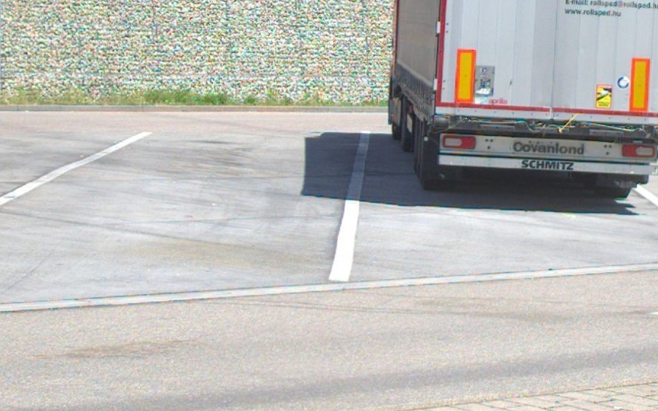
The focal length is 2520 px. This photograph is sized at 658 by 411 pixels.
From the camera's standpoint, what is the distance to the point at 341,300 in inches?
692

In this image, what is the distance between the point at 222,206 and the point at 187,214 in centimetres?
118

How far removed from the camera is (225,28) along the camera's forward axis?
2071 inches

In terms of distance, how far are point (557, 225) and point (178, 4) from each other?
91.4 feet

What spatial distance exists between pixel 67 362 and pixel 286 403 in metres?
2.02

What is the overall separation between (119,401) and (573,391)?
2.19 metres

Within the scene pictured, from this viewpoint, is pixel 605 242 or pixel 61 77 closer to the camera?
pixel 605 242

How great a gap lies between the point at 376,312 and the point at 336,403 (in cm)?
490

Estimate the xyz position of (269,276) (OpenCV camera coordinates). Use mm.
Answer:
(-456, 541, 19344)

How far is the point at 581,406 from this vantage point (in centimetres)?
1054

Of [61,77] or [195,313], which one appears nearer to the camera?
[195,313]

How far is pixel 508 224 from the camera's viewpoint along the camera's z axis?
2473 cm

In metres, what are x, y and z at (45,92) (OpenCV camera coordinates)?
(-5.51, -2.18, 49.12)

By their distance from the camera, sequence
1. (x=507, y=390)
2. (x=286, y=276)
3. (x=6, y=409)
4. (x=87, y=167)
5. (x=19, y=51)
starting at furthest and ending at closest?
1. (x=19, y=51)
2. (x=87, y=167)
3. (x=286, y=276)
4. (x=507, y=390)
5. (x=6, y=409)

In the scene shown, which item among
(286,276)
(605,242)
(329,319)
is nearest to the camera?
(329,319)

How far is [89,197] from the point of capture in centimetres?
2587

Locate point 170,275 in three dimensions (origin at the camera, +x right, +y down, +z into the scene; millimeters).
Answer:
(-1194, 522, 18959)

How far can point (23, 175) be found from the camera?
2869 cm

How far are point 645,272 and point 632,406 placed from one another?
9.93m

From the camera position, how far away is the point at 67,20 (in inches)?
1963

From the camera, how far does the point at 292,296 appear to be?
58.4 ft

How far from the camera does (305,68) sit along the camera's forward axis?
177 ft
